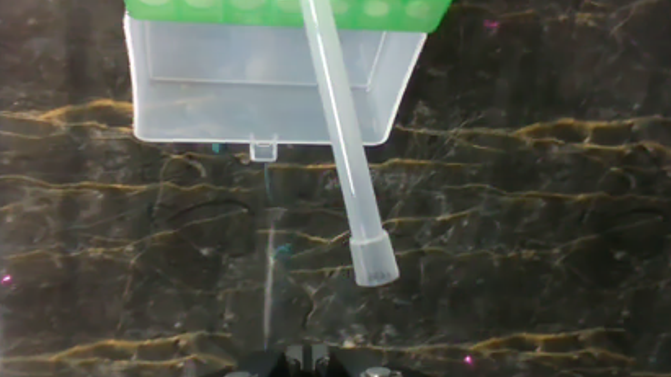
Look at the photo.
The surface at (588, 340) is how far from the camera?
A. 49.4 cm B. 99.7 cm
A
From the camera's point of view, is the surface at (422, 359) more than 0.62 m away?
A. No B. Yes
A
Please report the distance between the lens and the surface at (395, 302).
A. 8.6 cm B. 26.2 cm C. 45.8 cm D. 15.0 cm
C
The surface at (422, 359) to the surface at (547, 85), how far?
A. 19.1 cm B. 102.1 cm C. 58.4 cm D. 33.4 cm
A
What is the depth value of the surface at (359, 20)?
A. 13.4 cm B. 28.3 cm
B
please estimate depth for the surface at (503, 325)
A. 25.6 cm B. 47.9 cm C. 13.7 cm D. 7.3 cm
B
